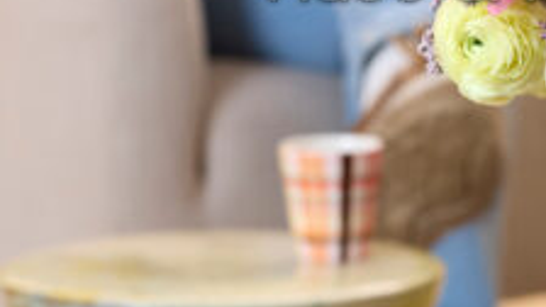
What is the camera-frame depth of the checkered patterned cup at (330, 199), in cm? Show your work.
Edges: (329, 133), (330, 265)
Actual span parallel to the image plane ≈ 9.3 cm
Apparent span = √((330 - 329)² + (265 - 133)²) = 132 px
Focal length ≈ 3710 px
Distance = focal length × actual span / apparent span = 3710 × 9.3 / 132 = 261.4 cm
